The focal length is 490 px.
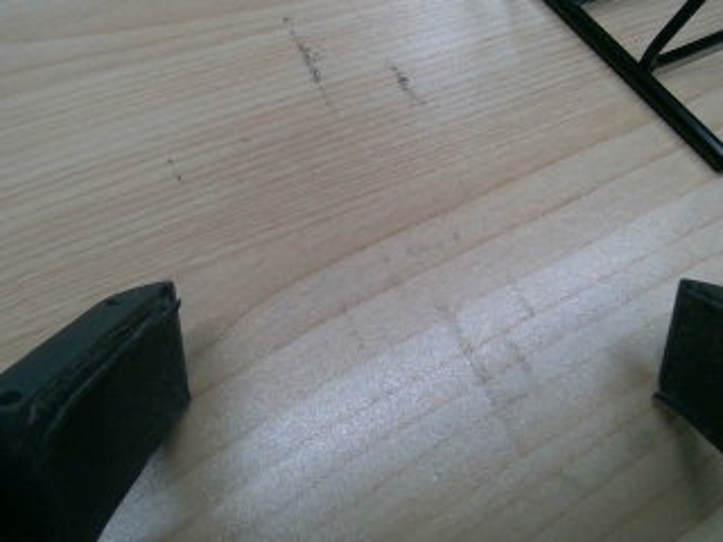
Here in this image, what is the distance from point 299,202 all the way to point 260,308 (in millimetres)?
28

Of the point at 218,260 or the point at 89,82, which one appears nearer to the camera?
the point at 218,260

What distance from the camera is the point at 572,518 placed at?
87mm

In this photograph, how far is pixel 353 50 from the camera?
0.460ft

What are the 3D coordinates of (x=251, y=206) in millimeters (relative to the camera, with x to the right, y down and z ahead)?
(-26, -15, 118)

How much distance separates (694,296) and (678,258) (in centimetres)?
3.7

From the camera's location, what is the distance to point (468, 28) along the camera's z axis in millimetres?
143

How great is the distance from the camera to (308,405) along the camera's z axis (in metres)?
0.097

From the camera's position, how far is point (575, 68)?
135mm

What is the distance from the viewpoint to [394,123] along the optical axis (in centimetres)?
12.8

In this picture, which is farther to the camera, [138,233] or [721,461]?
[138,233]

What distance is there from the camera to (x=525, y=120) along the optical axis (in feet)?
0.418

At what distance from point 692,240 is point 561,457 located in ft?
0.198

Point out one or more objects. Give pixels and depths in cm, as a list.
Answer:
- rack (717, 91): 13.0 cm

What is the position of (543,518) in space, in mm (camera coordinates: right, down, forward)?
(33, 44, 87)

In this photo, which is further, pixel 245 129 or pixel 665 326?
pixel 245 129

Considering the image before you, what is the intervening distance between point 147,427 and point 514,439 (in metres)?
0.065

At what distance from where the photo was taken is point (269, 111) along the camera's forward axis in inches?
5.17
